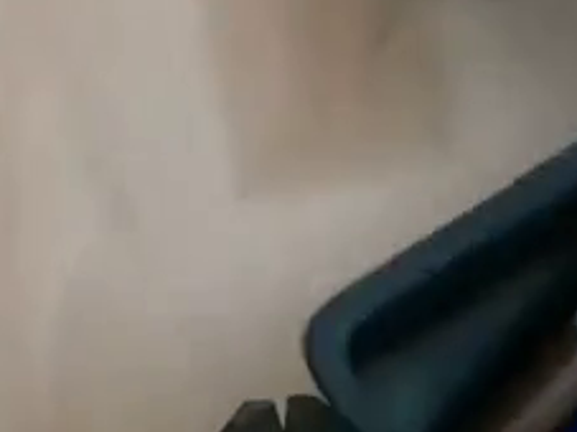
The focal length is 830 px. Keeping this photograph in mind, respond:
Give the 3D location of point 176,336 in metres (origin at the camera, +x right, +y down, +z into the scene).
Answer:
(-0.021, 0.023, 0.153)

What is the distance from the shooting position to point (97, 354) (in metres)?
0.148

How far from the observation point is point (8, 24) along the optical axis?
161mm

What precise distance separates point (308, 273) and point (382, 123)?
3.6 cm

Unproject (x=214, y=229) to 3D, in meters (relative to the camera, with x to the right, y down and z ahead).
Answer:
(-0.015, 0.003, 0.160)

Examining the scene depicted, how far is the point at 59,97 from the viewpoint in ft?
0.523

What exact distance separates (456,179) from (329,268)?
3.3 cm

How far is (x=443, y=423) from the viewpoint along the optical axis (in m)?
0.157

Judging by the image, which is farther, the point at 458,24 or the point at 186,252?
the point at 458,24

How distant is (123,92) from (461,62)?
7.2 centimetres

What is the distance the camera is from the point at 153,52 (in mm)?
166

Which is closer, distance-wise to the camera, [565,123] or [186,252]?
[186,252]

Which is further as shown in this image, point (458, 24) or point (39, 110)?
point (458, 24)

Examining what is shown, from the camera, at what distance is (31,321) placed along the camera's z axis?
14.7cm

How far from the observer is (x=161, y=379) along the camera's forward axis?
0.492ft

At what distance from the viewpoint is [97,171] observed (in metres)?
0.157

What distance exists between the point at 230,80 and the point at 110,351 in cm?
6.0

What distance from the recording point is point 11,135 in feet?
0.510

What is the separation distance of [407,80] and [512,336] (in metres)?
0.057

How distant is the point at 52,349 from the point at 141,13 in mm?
70

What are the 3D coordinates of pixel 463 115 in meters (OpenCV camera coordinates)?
(0.036, -0.020, 0.179)
